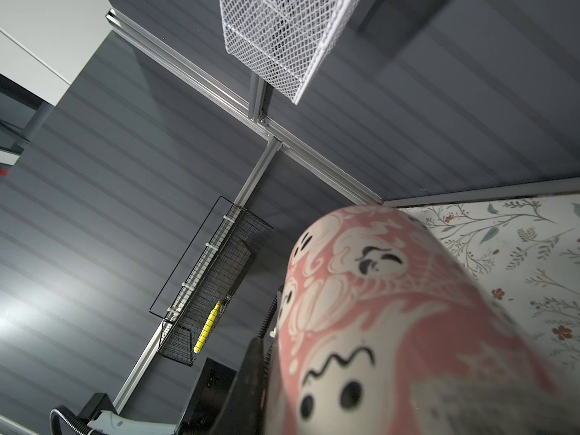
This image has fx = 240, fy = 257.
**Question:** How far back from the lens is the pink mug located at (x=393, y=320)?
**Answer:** 58 mm.

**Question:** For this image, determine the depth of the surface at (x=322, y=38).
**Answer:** 198 mm.

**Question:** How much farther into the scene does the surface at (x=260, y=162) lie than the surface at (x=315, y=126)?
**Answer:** 110 mm.

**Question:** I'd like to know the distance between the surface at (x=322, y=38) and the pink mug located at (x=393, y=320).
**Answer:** 212 mm.

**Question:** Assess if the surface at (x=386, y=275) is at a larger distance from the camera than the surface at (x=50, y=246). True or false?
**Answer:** False.

